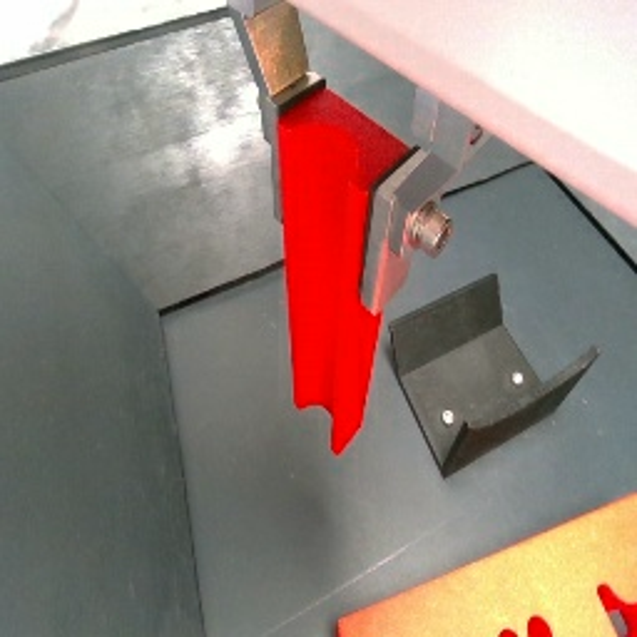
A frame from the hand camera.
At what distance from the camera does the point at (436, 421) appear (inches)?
About 13.6 inches from the camera.
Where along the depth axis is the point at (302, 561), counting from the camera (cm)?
30.4 centimetres from the camera.
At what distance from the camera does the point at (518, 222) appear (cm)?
Depth: 46.4 centimetres.
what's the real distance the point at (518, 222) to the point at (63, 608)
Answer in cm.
Approximately 50.7 centimetres.
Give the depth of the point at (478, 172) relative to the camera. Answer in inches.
Somewhere near 19.1 inches.
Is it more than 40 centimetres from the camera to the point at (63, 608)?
No
